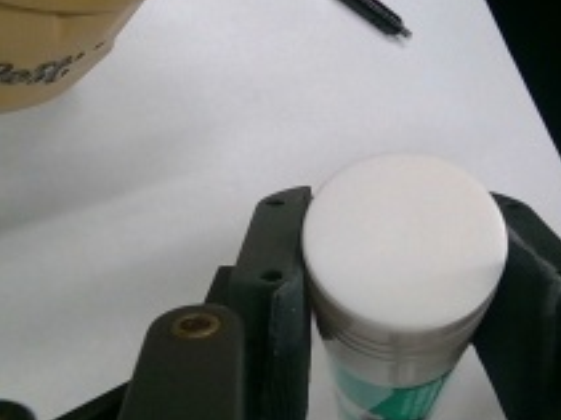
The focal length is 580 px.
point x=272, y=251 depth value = 9cm
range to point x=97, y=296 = 18cm
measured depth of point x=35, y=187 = 18cm
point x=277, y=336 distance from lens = 8cm
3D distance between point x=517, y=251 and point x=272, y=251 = 4cm
